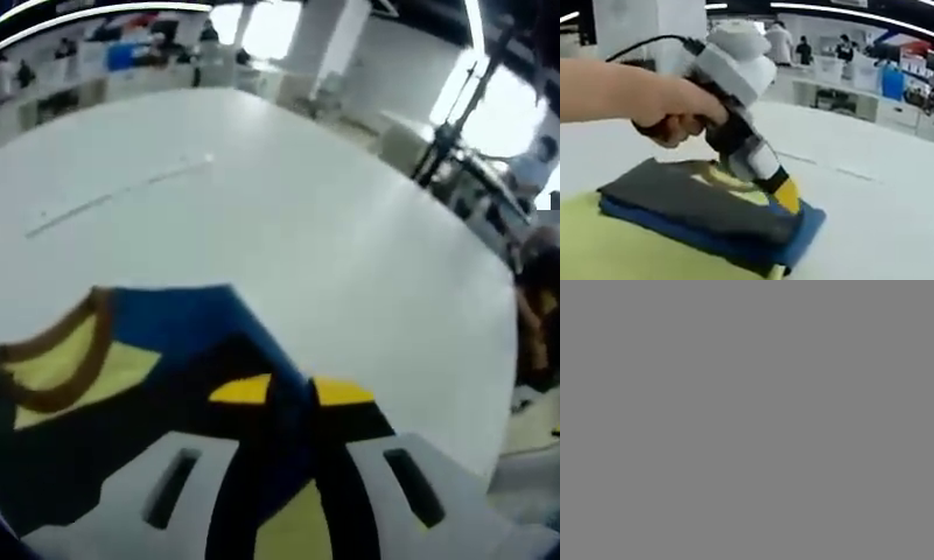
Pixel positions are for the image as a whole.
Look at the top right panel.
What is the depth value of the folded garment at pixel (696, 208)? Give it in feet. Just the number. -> 1.2
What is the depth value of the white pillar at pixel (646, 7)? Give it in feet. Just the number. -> 8.9
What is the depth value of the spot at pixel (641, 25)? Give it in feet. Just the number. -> 9.2
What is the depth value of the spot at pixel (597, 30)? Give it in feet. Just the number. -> 9.9
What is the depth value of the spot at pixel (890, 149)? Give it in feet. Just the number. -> 2.5
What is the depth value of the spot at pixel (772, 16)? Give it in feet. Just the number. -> 21.1
